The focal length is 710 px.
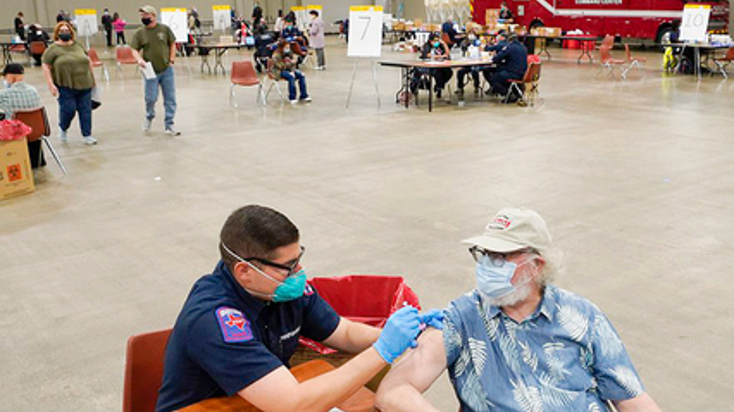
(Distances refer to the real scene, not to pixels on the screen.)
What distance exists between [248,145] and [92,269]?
4677mm

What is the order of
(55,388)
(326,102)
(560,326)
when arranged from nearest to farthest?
(560,326) < (55,388) < (326,102)

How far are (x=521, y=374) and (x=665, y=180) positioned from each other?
627 centimetres

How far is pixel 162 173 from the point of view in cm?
873

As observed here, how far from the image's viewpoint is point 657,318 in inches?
173

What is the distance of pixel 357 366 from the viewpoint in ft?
6.80

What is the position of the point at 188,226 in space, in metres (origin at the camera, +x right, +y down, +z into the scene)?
(-1.60, 0.19, 6.66)

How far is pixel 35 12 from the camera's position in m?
28.4

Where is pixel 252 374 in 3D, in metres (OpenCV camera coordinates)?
(-0.32, 0.48, 2.07)

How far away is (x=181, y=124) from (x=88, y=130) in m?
1.79

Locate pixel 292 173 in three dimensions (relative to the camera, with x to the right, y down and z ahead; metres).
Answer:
(-0.86, -0.38, 8.50)

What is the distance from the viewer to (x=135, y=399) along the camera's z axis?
2.59 m

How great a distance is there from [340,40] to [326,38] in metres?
1.21

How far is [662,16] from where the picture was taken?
20.3 meters

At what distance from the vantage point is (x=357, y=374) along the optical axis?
2.06m

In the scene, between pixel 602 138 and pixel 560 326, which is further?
pixel 602 138

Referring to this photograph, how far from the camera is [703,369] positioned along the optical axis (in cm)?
375

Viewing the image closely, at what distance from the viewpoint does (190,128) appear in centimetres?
1162

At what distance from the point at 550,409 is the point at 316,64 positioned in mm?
19557

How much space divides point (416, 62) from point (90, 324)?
8.99m

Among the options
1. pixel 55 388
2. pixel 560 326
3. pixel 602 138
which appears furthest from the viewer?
pixel 602 138

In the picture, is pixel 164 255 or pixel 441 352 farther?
pixel 164 255

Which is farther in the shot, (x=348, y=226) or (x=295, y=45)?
(x=295, y=45)
